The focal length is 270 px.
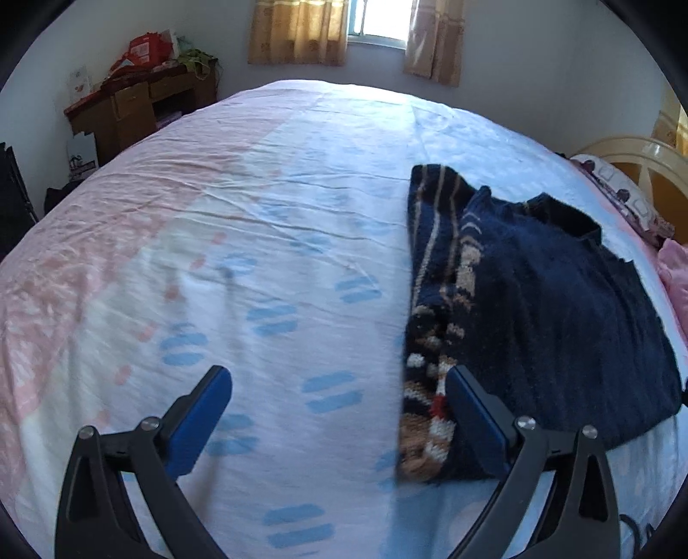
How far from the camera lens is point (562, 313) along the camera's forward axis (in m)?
0.142

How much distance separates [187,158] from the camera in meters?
0.268

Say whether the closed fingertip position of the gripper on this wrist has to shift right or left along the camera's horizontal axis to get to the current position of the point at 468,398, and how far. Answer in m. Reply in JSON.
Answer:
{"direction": "right", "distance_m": 0.049}

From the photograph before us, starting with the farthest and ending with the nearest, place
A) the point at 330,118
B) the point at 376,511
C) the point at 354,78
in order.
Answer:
the point at 354,78, the point at 330,118, the point at 376,511

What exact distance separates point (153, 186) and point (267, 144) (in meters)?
0.160

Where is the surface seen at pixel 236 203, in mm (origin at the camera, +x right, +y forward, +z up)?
(-93, 216, 79)

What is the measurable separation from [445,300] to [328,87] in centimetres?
87.1

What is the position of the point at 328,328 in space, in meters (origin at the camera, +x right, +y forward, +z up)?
(-0.006, 0.145, -0.021)

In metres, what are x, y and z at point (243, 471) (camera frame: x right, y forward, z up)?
(-0.042, 0.089, -0.079)

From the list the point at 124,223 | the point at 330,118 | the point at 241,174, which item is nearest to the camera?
the point at 124,223

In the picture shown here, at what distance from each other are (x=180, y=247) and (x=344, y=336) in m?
0.140

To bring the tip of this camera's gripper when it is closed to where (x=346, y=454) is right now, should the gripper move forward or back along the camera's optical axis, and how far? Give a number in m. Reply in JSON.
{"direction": "back", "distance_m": 0.029}

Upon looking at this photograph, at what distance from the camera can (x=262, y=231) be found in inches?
7.65

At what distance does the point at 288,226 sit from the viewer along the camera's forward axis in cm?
20.0

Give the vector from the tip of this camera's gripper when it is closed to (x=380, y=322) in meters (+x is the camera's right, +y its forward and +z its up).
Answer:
(0.024, 0.021, 0.016)

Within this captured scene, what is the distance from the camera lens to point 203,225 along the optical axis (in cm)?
19.2

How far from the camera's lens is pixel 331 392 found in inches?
4.76

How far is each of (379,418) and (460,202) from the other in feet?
0.664

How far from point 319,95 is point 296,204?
563mm

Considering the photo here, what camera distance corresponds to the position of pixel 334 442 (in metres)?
0.104

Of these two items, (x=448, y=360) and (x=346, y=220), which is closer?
(x=448, y=360)

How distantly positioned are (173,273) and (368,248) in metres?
0.143

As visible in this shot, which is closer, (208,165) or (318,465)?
(318,465)

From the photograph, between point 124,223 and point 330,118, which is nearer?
point 124,223

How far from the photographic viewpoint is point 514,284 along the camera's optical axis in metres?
0.147

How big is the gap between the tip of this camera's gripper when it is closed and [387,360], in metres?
0.026

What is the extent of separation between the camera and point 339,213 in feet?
0.715
